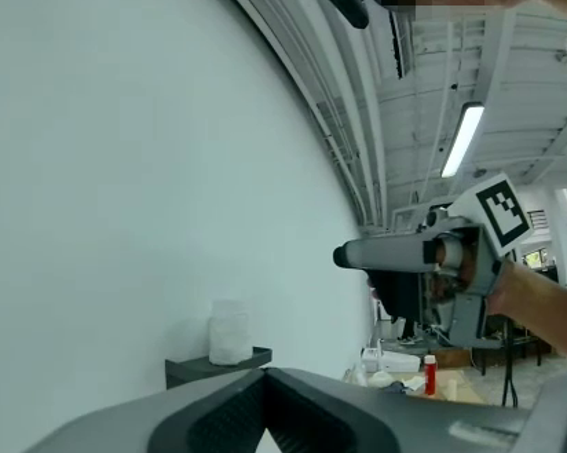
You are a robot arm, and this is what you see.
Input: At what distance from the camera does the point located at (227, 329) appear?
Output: ~277 mm
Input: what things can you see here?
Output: a white wall, a hand-held gripper with a black and white square marker, a whitish container on a dark stand, a red bottle, ceiling pipes and a lit ceiling light.
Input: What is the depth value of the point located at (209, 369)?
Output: ~220 mm
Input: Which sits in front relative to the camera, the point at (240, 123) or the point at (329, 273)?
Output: the point at (240, 123)
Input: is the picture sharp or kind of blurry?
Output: it's a bit soft and grainy overall, with the finer details hard to make out.
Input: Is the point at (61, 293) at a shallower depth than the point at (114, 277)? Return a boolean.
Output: true
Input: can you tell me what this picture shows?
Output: it's a wide-angle view from a gripper in a white-walled workspace, with someone's arm reaching in from the right alongside another gripper-like device and a cluttered table in the background.
